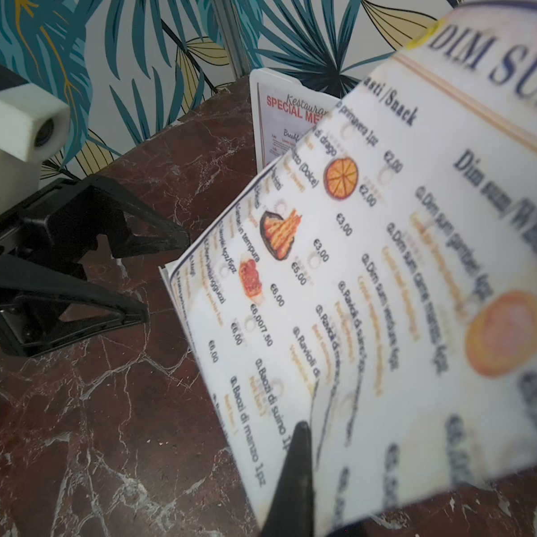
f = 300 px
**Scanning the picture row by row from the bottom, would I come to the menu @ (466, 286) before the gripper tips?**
no

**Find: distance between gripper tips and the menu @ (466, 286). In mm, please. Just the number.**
63

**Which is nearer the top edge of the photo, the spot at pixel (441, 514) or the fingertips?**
the fingertips

